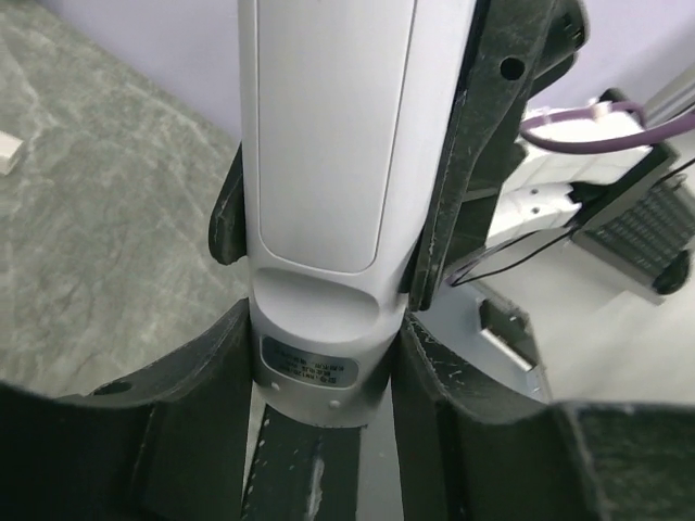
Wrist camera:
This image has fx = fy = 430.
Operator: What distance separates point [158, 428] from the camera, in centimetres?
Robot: It's roughly 6.3 cm from the lens.
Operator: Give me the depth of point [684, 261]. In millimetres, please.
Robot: Somewhere near 795 mm.
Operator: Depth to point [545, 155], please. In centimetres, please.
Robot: That's 32.7 cm.
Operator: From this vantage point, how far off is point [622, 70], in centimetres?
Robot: The camera is 61.0 cm from point [622, 70].
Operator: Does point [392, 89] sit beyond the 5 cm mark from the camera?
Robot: Yes
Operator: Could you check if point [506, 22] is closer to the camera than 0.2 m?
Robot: Yes
